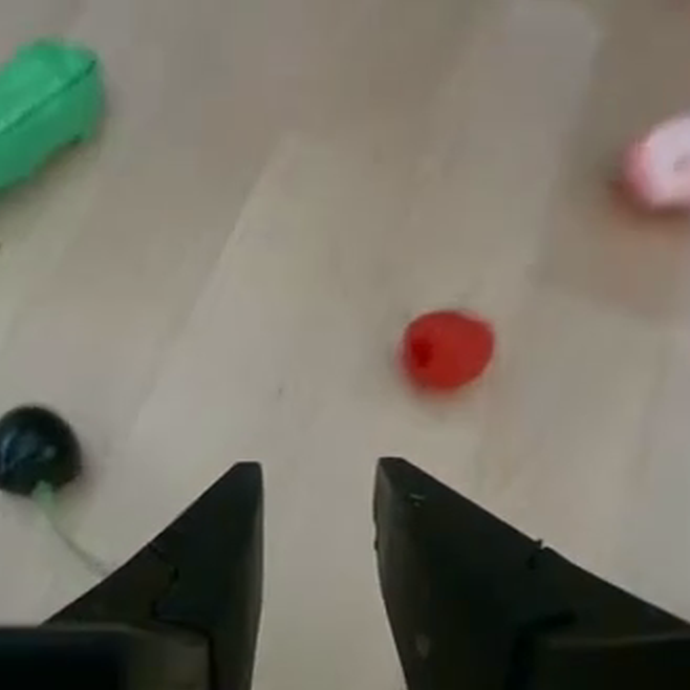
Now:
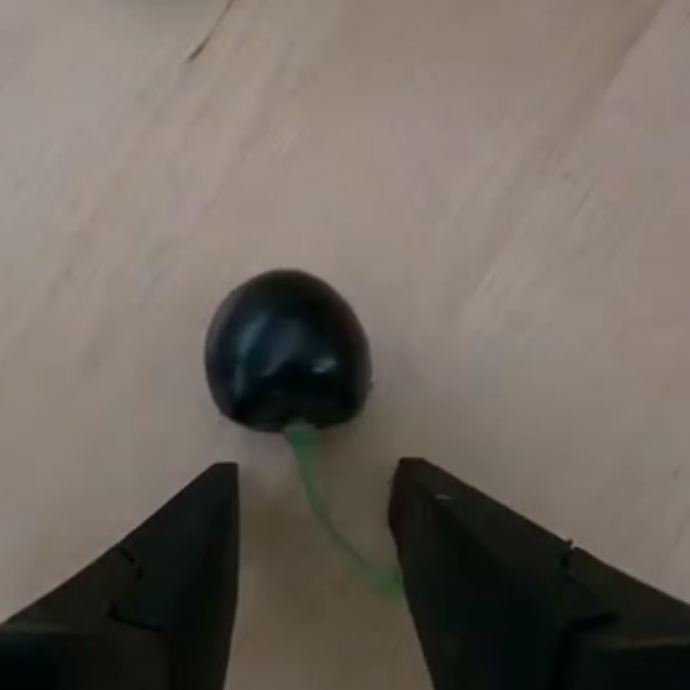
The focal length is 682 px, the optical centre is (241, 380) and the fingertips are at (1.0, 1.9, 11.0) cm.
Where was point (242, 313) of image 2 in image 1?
[2, 430]
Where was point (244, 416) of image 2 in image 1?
[4, 488]
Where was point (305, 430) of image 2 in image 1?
[45, 488]
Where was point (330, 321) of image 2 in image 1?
[50, 428]
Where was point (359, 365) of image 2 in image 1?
[71, 450]
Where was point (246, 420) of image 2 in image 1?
[6, 491]
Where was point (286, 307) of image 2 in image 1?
[26, 423]
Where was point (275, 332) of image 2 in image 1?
[20, 437]
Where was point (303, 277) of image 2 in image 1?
[37, 407]
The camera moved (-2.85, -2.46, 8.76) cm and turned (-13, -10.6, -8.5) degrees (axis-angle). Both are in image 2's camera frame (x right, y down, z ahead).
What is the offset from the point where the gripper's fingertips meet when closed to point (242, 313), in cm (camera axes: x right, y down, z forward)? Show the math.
Match in image 1: (2, 430)
Lens distortion: small
Without the rotation = (2, 430) rotated by (13, 10.6, 8.5) degrees = (141, 250)
Parallax in x = 141 - 242 = -101 px
Pixels from centre = 141 - 241 = -100 px
Depth = (focal length · move right - pixels from centre · move ahead) / parallax = (682 · (-2.85) - (-100) · 8.76) / (-101) = (-1943.7 - (-876)) / (-101) = -1067.7 / (-101) = 10.6 cm
Right of the camera = (x - centre x) · depth / focal length = (242 - 241) · 10.6 / 682 = 0.0 cm
Down from the camera = (y - centre y) · depth / focal length = (313 - 380) · 10.6 / 682 = -1.0 cm
From the fingertips = (right, down, depth) - fingertips = (0.0, -1.0, 10.6) - (1.0, 1.9, 11.0) = (-1.0, -2.9, -0.4) cm
If I closed now, would that point be between the fingertips? no
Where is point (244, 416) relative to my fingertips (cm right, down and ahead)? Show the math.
Match in image 1: (4, 488)
Lens distortion: small
Without the rotation = (4, 488) rotated by (13, 10.6, 8.5) degrees = (138, 306)
Parallax in y = 306 - 416 = -110 px
Pixels from centre = 306 - 380 = -74 px
Depth = (focal length · move down - pixels from centre · move ahead) / parallax = (682 · (-2.46) - (-74) · 8.76) / (-110) = (-1677.72 - (-648.24)) / (-110) = -1029.48 / (-110) = 9.4 cm
Right of the camera = (x - centre x) · depth / focal length = (244 - 241) · 9.4 / 682 = 0.0 cm
Down from the camera = (y - centre y) · depth / focal length = (416 - 380) · 9.4 / 682 = 0.5 cm
From the fingertips = (right, down, depth) - fingertips = (0.0, 0.5, 9.4) - (1.0, 1.9, 11.0) = (-1.0, -1.4, -1.6) cm
If I closed now, would that point be between the fingertips? no
